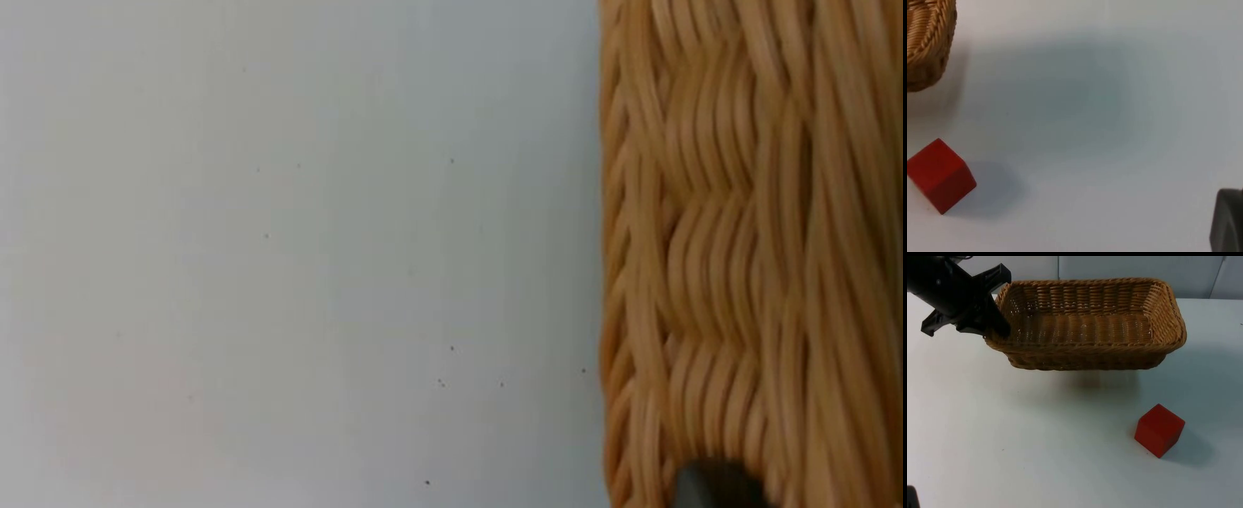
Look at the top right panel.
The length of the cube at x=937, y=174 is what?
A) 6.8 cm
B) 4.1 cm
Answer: A)
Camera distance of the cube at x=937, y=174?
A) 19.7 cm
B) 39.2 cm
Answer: B)
